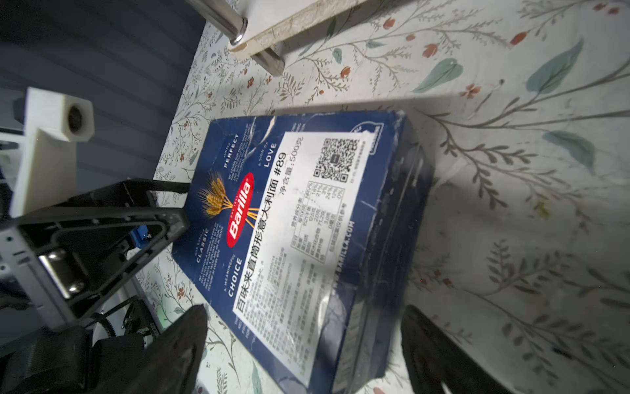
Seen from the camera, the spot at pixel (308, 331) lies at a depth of 10.6 cm.
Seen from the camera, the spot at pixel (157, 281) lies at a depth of 38.0 cm.
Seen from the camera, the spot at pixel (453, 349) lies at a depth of 6.7 cm.
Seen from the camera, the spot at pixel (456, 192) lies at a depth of 14.4 cm.
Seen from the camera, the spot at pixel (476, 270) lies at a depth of 12.9 cm.
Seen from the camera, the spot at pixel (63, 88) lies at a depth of 42.9 cm.
